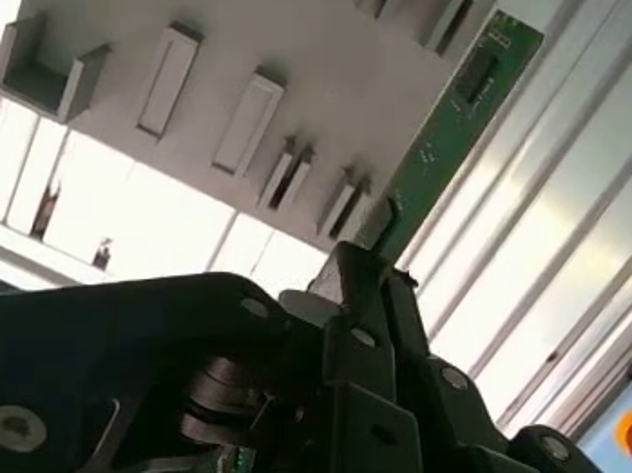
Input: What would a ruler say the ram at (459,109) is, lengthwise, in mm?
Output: 60 mm
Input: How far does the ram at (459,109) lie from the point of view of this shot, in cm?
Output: 16.7 cm
